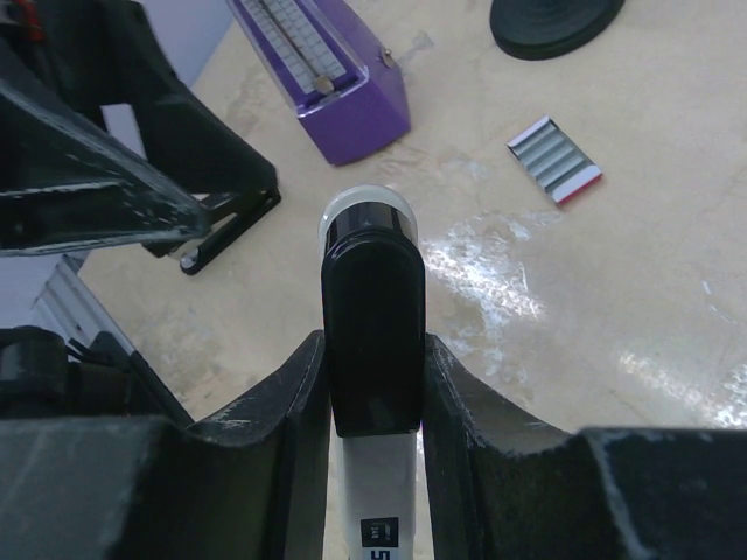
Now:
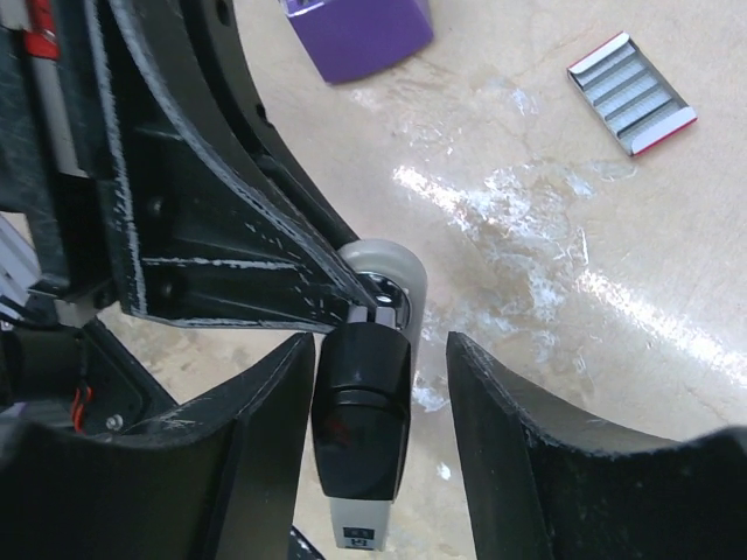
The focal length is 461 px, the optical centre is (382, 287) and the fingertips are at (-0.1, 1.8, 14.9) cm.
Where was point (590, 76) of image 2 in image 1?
[523, 148]
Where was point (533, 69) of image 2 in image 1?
[484, 146]
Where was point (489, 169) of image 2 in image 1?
[451, 222]
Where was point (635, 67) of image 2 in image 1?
[557, 139]
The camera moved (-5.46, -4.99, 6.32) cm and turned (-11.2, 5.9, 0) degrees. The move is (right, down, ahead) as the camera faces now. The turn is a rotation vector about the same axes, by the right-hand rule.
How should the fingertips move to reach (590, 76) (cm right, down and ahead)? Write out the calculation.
Match in image 1: (523, 148)
Lens distortion: small
Without the rotation = (523, 148) rotated by (11.2, -5.9, 0) degrees = (482, 48)
Disparity in x = 482 - 590 = -108 px
Pixels from centre = 482 - 382 = 100 px
Depth = (focal length × move right - pixels from centre × move ahead) / disparity = (461 × (-5.46) - 100 × 6.32) / (-108) = (-2517.06 - 632) / (-108) = -3149.06 / (-108) = 29.2 cm
Right of the camera ≈ 13.3 cm
Down from the camera ≈ -13.5 cm
From the fingertips = (right, down, depth) - fingertips = (13.3, -13.5, 29.2) - (-0.1, 1.8, 14.9) = (13.4, -15.3, 14.3) cm
Would the fingertips close on that exact spot? no
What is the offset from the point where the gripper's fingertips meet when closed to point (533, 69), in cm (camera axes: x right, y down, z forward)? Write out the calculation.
Match in image 1: (484, 146)
Lens distortion: small
Without the rotation = (484, 146) rotated by (11.2, -5.9, 0) degrees = (441, 43)
Disparity in x = 441 - 533 = -92 px
Pixels from centre = 441 - 382 = 59 px
Depth = (focal length × move right - pixels from centre × move ahead) / disparity = (461 × (-5.46) - 59 × 6.32) / (-92) = (-2517.06 - 372.88) / (-92) = -2889.94 / (-92) = 31.4 cm
Right of the camera ≈ 10.4 cm
Down from the camera ≈ -15.0 cm
From the fingertips = (right, down, depth) - fingertips = (10.4, -15.0, 31.4) - (-0.1, 1.8, 14.9) = (10.5, -16.8, 16.5) cm
Would the fingertips close on that exact spot? no
